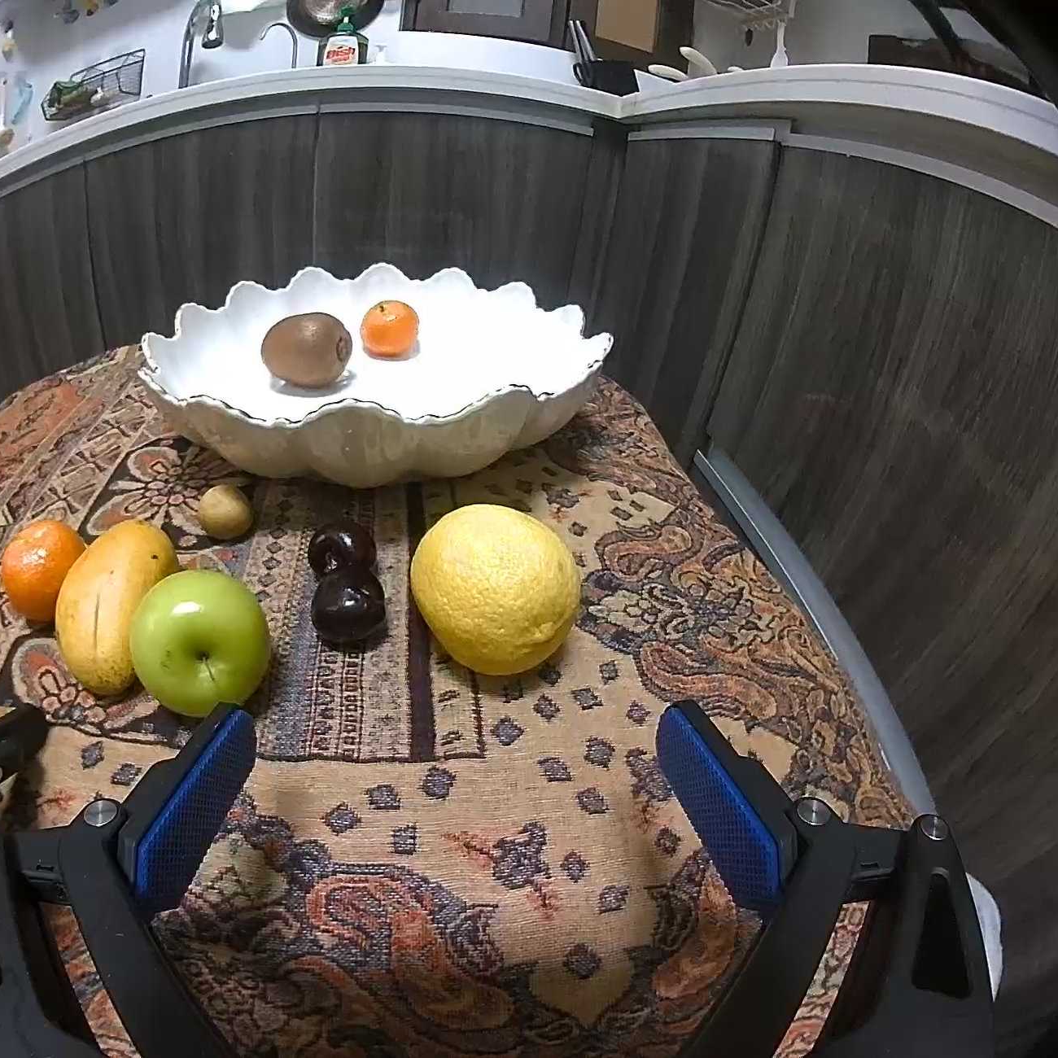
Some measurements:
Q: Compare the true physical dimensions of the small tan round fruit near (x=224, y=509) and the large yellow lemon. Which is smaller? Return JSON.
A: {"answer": "small tan round fruit"}
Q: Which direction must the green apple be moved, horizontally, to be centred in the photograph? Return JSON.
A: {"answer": "right"}
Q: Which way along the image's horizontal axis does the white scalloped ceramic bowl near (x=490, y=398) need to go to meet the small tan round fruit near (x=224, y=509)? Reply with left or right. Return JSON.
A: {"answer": "left"}
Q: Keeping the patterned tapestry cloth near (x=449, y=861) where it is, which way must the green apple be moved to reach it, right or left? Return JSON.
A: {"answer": "right"}
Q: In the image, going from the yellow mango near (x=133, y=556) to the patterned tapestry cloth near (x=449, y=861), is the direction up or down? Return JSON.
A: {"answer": "down"}
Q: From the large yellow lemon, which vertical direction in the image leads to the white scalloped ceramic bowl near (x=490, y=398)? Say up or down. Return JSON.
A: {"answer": "up"}
